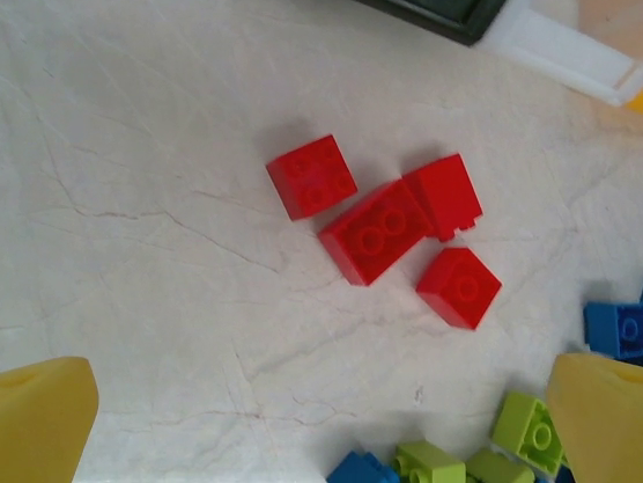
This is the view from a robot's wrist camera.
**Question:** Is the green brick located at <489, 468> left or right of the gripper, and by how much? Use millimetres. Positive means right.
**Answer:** 92

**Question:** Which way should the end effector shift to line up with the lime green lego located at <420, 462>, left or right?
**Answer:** right

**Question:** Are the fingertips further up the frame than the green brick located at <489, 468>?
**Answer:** Yep

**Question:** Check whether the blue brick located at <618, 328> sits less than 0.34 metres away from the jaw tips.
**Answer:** Yep

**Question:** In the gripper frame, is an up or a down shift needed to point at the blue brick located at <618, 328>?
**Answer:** down

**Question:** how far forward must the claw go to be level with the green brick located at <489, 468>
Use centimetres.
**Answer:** 8.8

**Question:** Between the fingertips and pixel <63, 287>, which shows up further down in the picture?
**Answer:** The fingertips

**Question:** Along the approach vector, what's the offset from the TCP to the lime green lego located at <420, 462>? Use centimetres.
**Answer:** 7.3

